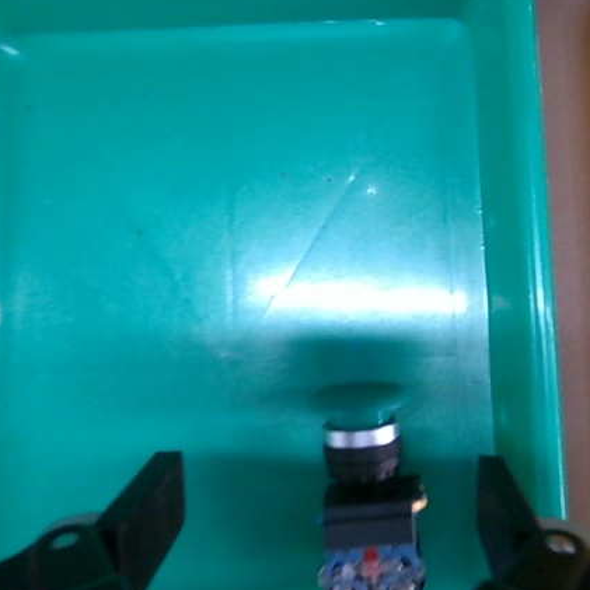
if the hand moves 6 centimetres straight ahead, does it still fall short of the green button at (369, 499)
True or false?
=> False.
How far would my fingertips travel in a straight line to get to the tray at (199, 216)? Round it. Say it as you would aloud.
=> Twelve centimetres.
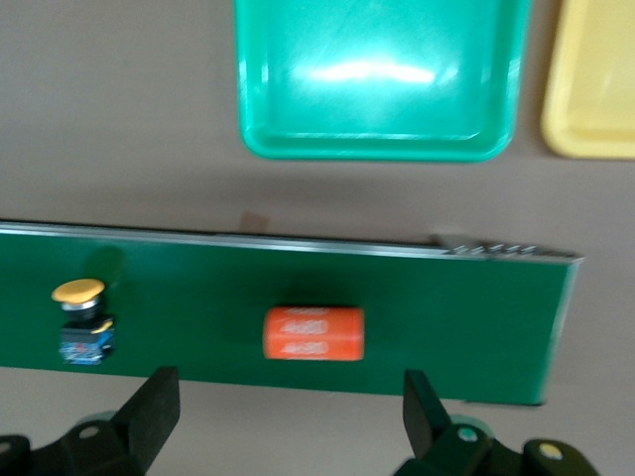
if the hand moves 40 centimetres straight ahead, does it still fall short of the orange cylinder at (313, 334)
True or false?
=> False.
